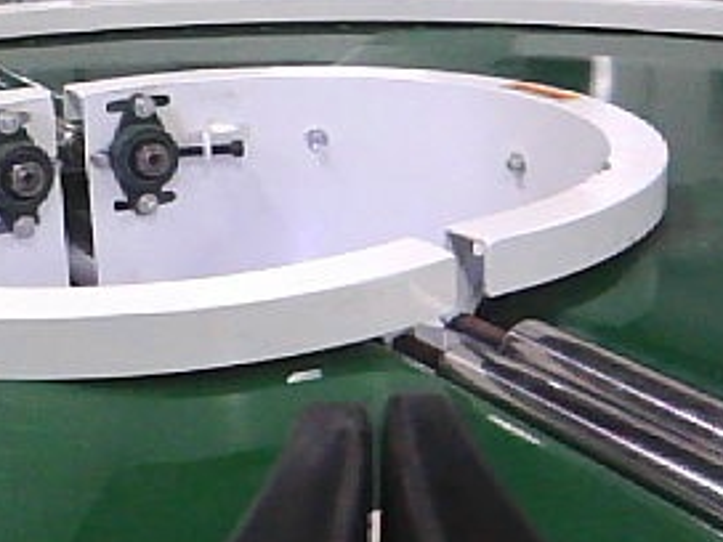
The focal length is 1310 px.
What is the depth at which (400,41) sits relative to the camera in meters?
1.543

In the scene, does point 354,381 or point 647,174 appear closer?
point 354,381

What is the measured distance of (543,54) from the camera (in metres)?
1.450

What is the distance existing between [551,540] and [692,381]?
168 millimetres

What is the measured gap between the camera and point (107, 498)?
0.528 meters

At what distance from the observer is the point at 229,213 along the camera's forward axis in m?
1.165

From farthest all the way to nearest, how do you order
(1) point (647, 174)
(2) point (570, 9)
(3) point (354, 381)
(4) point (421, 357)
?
1. (2) point (570, 9)
2. (1) point (647, 174)
3. (4) point (421, 357)
4. (3) point (354, 381)

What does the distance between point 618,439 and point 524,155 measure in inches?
20.09

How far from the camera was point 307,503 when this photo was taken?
0.324 ft

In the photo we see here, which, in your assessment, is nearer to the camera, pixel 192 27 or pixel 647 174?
pixel 647 174

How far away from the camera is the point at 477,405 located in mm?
601

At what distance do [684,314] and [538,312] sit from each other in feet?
0.253

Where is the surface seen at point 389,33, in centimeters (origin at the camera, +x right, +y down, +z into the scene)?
(3.5, -29.4, 160.3)

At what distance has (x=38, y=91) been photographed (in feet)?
3.545

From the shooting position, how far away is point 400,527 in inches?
4.04

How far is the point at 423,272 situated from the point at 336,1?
1.103 metres

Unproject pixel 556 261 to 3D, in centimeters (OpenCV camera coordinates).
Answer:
(10.7, -0.5, 72.2)

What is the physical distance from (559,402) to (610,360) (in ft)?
0.171

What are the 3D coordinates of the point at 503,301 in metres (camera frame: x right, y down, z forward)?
(0.078, 0.017, 0.724)

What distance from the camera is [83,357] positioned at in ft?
2.028

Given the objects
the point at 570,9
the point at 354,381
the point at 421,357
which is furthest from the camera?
the point at 570,9

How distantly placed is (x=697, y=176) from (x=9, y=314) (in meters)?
0.540
